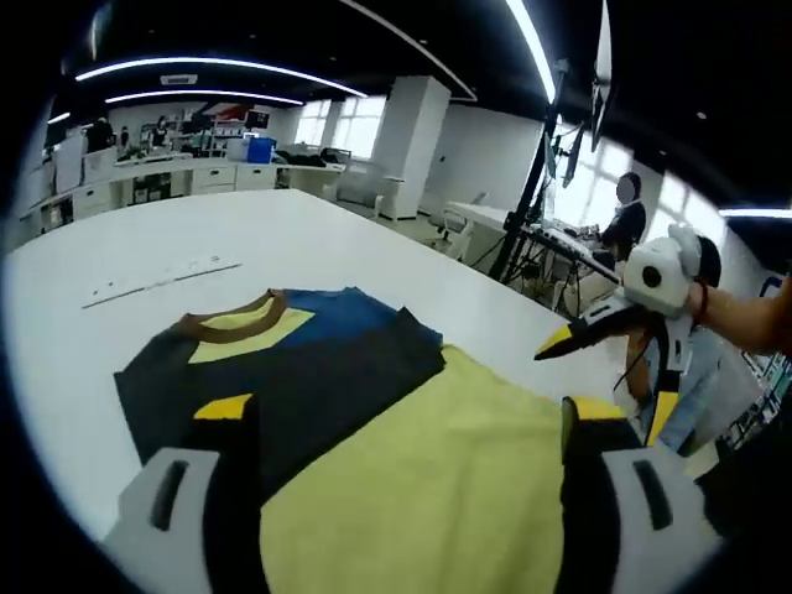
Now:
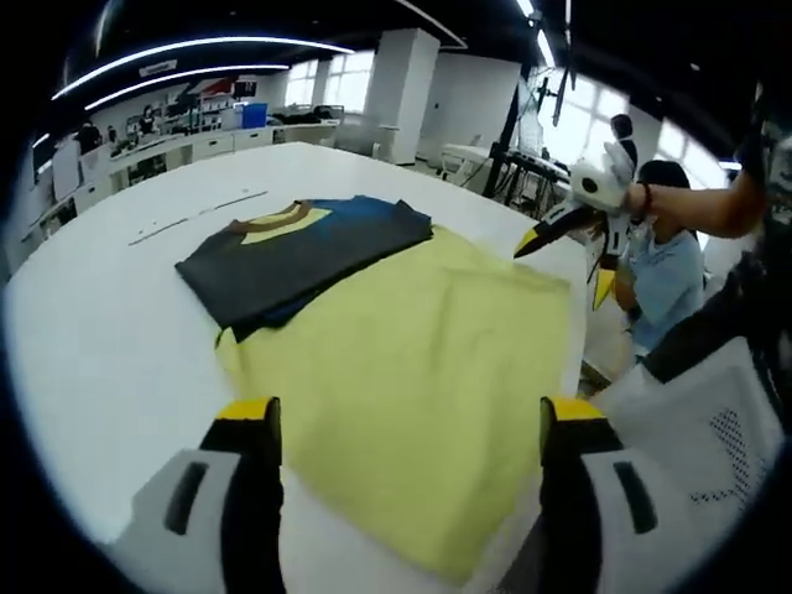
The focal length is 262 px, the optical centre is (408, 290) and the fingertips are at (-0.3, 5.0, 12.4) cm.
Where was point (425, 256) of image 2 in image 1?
[435, 401]
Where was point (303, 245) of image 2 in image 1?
[269, 381]
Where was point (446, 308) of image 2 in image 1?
[461, 502]
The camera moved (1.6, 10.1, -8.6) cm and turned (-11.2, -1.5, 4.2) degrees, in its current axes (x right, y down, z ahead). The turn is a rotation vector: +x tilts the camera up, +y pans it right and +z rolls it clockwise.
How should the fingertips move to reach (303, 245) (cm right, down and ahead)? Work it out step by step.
Same point in image 1: (269, 381)
Lens distortion: too large to triangulate
Estimated depth ≈ 29.0 cm
Right of the camera ≈ -12.4 cm
Down from the camera ≈ -5.3 cm
Offset = (right, down, depth) − fingertips = (-12.4, -5.3, 29.0) − (-0.3, 5.0, 12.4) = (-12.1, -10.3, 16.6) cm
Between the fingers? no
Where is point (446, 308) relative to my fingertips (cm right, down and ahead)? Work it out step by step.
Same point in image 1: (461, 502)
Lens distortion: too large to triangulate
Estimated depth ≈ 25.2 cm
Right of the camera = (x − centre x) × depth ÷ focal length = (446 − 408) × 25.2 ÷ 262 = 3.7 cm
Down from the camera = (y − centre y) × depth ÷ focal length = (308 − 290) × 25.2 ÷ 262 = 1.7 cm
Offset = (right, down, depth) − fingertips = (3.7, 1.7, 25.2) − (-0.3, 5.0, 12.4) = (4.0, -3.3, 12.8) cm
Between the fingers? no
